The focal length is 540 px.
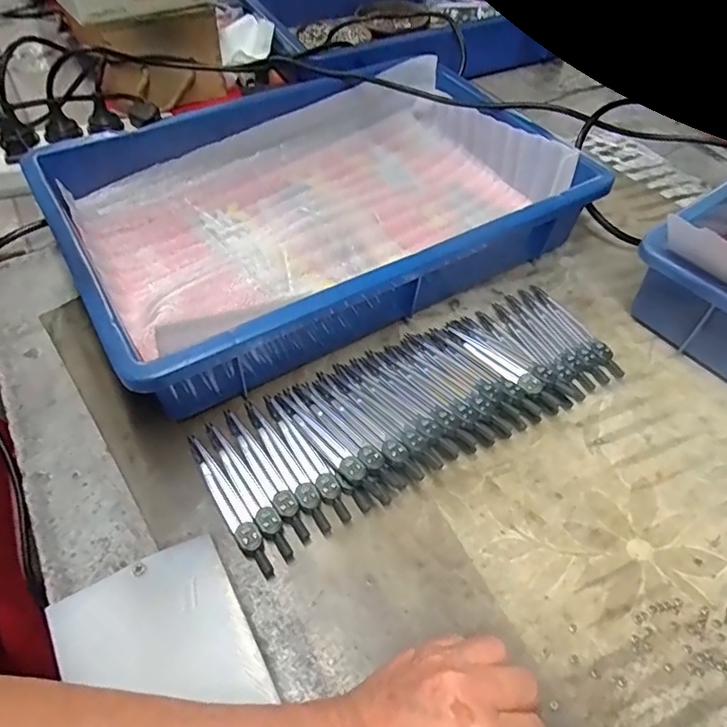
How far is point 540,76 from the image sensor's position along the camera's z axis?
720 millimetres

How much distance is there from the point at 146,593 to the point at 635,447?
335 millimetres

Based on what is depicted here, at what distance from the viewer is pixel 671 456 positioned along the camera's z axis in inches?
15.19

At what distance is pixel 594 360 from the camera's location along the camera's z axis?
42.9cm

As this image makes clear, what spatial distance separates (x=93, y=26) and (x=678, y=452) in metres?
0.643

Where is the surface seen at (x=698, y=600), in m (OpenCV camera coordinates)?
(0.201, 0.142, 0.325)

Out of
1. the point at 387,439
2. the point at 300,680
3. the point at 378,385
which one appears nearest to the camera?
the point at 300,680

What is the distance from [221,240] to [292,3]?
0.520 m

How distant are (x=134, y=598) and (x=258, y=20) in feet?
2.112

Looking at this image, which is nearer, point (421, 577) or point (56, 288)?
point (421, 577)

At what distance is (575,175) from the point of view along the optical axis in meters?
0.477

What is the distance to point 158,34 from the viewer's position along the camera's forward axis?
0.566 metres

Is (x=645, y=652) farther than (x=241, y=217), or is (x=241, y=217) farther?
(x=241, y=217)

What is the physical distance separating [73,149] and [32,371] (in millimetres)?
192

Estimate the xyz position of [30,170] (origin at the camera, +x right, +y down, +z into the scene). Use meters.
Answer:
(-0.261, -0.151, 0.426)

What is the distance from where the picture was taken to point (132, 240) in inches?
18.92

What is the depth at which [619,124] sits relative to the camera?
645mm

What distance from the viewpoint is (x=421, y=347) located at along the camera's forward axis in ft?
1.415

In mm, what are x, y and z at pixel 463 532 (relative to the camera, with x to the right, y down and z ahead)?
(64, 108, 348)

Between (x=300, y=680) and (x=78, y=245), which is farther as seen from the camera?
(x=78, y=245)

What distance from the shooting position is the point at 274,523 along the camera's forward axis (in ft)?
1.100

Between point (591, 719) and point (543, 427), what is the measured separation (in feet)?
0.590

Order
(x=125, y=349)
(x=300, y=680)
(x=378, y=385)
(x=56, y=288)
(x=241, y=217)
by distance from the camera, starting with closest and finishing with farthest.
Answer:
1. (x=300, y=680)
2. (x=125, y=349)
3. (x=378, y=385)
4. (x=56, y=288)
5. (x=241, y=217)
